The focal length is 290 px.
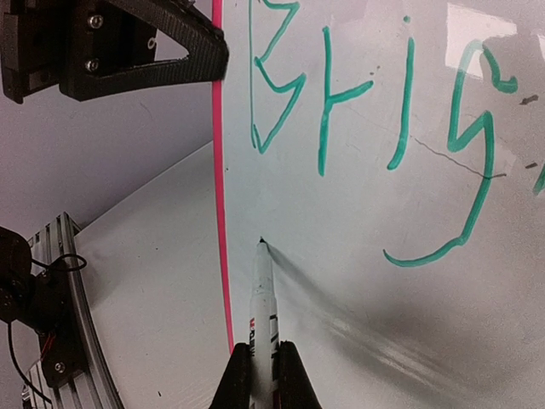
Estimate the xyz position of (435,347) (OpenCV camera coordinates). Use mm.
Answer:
(57, 48, 80)

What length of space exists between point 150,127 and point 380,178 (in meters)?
0.449

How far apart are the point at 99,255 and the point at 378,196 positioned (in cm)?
42.8

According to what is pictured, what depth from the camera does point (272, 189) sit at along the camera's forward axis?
0.114m

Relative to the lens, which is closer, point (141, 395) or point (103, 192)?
point (141, 395)

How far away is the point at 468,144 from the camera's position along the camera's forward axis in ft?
0.189

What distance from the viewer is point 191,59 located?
0.103m

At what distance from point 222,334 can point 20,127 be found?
16.03 inches

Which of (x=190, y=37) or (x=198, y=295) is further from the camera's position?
(x=198, y=295)

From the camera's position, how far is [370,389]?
0.112 meters

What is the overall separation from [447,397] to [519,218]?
2.97 inches

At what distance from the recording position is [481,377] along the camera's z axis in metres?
0.068

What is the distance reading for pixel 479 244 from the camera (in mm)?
62

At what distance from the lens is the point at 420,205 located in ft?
0.238

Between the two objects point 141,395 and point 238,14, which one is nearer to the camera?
point 238,14

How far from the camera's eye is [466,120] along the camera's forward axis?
0.056m

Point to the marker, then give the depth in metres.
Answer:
(262, 294), 0.109 metres

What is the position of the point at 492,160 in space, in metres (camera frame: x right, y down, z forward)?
(0.052, -0.010, 0.054)
